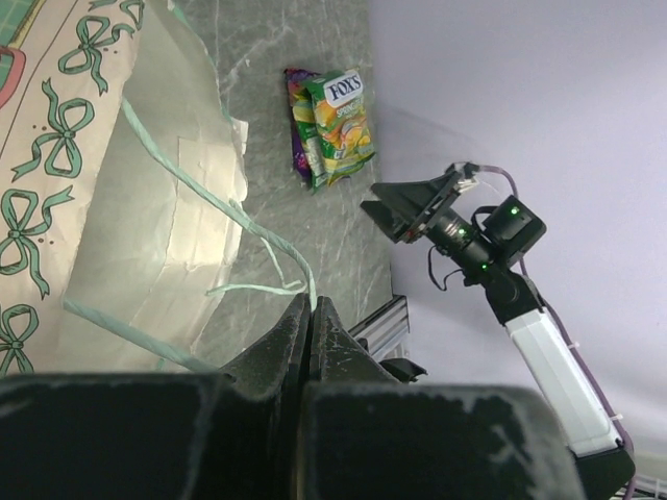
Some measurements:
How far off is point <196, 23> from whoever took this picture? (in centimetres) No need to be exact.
about 47 centimetres

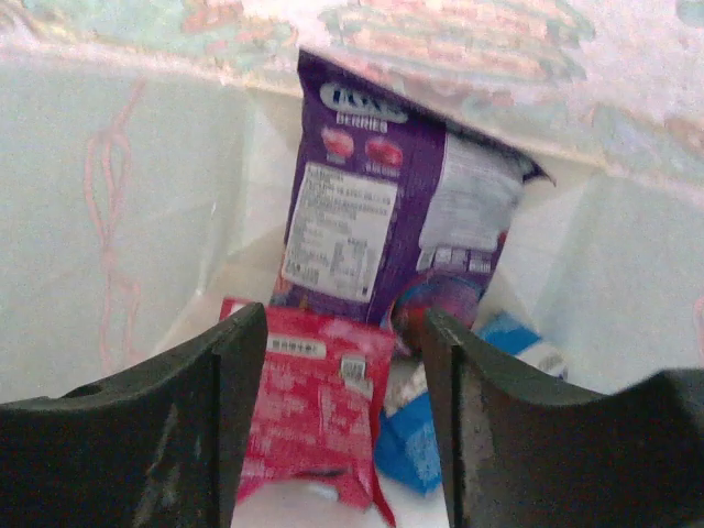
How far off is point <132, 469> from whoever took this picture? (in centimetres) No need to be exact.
about 6 centimetres

